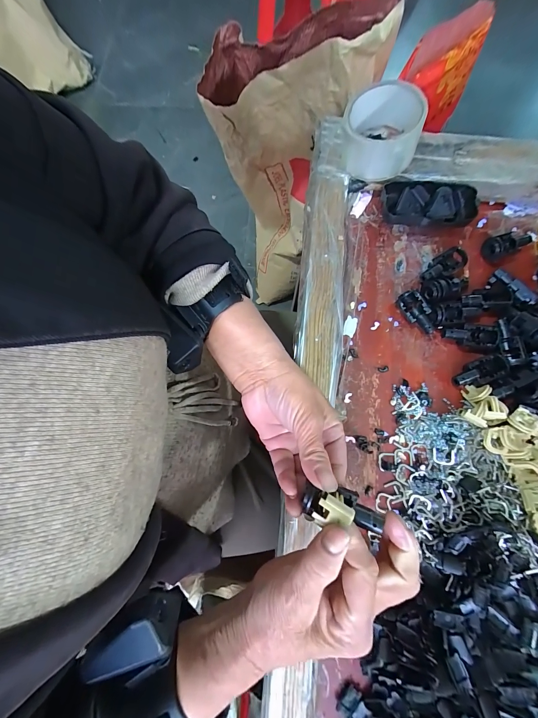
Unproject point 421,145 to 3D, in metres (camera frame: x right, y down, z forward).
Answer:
(0.190, -0.267, 0.355)

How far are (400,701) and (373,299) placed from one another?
383 mm

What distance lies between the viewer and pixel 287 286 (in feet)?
3.320

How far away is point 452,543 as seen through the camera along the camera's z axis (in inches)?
10.43

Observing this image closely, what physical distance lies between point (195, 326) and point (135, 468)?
11.8 cm

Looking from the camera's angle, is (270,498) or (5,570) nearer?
(5,570)

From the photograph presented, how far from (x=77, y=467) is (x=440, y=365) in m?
0.346

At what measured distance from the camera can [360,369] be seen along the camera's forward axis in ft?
1.057

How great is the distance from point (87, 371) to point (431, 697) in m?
0.368

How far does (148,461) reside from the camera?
6.73 inches

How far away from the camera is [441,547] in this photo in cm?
26.5

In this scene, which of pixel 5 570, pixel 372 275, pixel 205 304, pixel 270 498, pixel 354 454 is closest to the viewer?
pixel 5 570

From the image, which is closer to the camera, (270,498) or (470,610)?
(470,610)

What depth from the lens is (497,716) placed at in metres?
0.230

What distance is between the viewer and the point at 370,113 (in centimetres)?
35.7

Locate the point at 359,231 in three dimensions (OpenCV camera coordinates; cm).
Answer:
(11.5, -16.2, 36.1)

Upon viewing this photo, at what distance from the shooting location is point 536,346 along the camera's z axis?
30.4 centimetres

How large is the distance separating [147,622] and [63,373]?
170mm

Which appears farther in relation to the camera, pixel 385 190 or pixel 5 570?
pixel 385 190

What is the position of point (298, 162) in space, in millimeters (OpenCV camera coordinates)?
(78, -510, 736)

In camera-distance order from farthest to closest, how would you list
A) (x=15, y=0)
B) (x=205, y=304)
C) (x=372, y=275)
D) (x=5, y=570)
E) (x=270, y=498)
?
(x=15, y=0), (x=270, y=498), (x=372, y=275), (x=205, y=304), (x=5, y=570)

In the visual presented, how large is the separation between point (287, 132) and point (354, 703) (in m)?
0.894

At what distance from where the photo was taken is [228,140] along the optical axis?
640 millimetres
